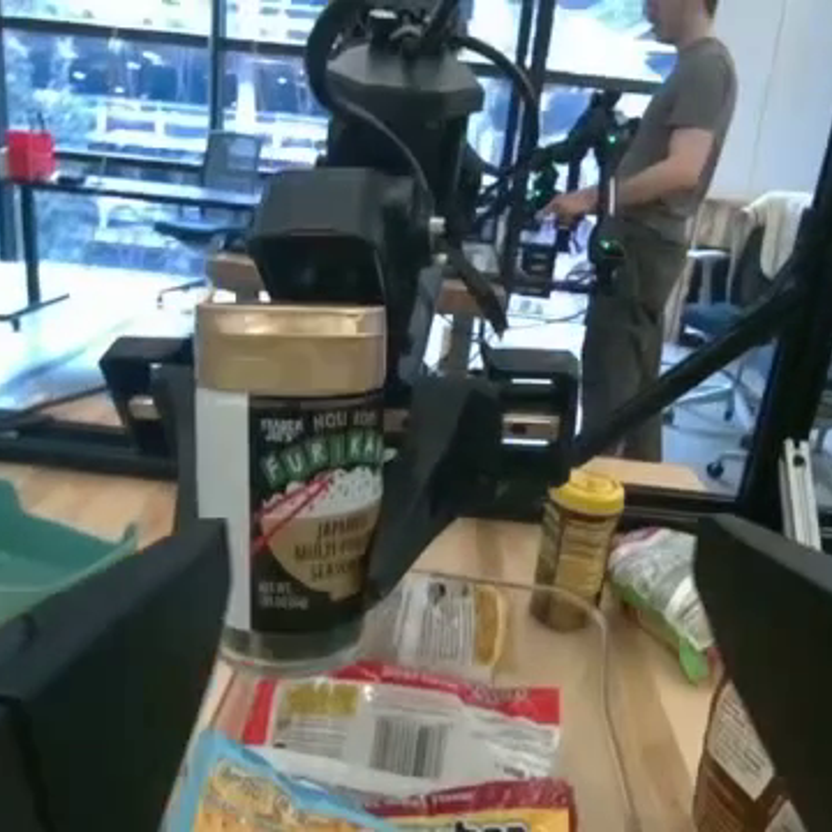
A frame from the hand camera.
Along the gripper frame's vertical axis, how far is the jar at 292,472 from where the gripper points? 3.1 cm down
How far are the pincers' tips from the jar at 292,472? ~11.2 cm
